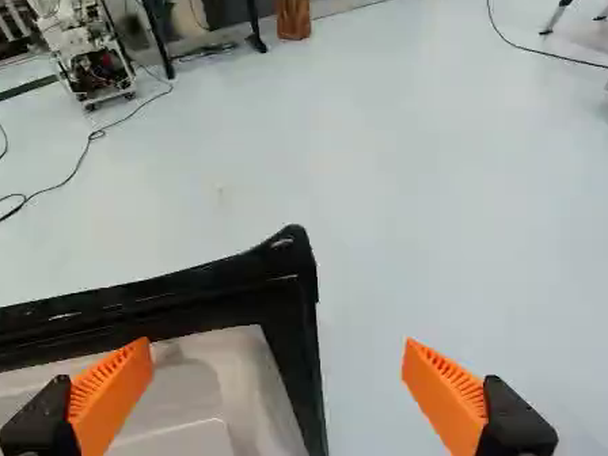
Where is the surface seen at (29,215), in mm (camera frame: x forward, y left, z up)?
(1673, 1498, 74)

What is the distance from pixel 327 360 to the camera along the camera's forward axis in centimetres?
94.1

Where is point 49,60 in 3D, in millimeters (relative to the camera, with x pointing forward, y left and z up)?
(4029, 3135, 2057)

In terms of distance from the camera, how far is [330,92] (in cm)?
240.0

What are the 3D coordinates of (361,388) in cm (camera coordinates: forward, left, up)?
(86.7, -16.3, -45.1)

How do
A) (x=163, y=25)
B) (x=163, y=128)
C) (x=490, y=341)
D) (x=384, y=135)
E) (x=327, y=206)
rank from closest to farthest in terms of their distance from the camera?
1. (x=490, y=341)
2. (x=327, y=206)
3. (x=384, y=135)
4. (x=163, y=128)
5. (x=163, y=25)

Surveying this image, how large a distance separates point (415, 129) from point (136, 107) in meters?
2.09

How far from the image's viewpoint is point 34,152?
7.327 feet

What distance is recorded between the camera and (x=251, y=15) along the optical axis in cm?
322.4

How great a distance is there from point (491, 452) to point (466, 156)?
70.05 inches

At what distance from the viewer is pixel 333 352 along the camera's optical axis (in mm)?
957

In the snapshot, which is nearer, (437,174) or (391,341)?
(391,341)

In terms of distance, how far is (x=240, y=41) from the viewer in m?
3.59

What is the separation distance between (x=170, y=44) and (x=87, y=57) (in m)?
1.03

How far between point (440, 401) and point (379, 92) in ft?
7.91

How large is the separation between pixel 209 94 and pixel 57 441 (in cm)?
284.5

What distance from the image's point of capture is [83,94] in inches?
104.07

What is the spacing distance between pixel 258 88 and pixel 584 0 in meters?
3.06

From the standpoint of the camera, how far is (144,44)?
331.7cm

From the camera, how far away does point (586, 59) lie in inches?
94.37

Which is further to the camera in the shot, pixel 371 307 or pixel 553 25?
pixel 553 25

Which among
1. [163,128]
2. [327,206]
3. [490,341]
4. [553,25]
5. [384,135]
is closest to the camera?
[490,341]

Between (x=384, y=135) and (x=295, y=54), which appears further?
(x=295, y=54)
